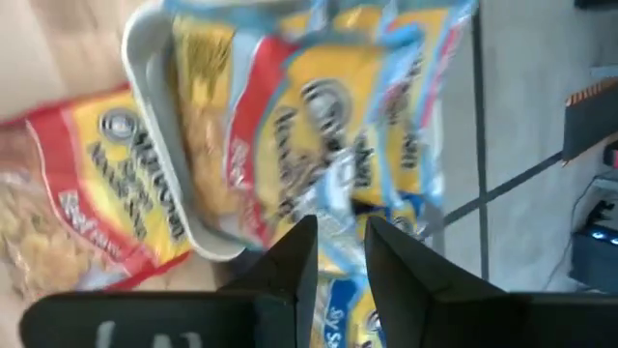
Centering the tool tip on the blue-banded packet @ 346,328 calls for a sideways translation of 1.0 centimeters right.
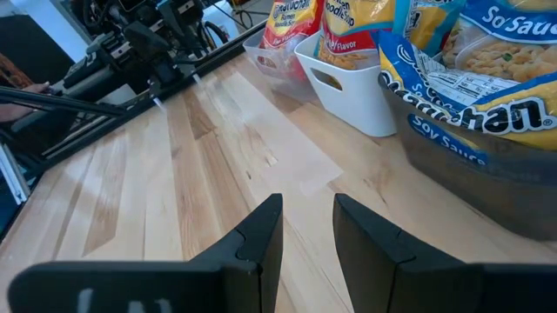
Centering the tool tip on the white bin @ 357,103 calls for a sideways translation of 5.9 centimeters right.
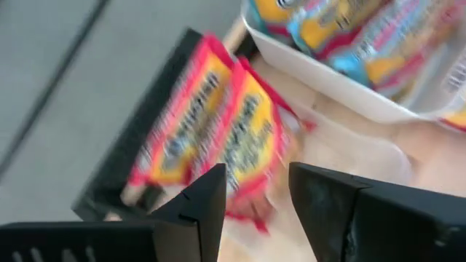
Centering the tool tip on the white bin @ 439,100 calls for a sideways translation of 18.4 centimeters right.
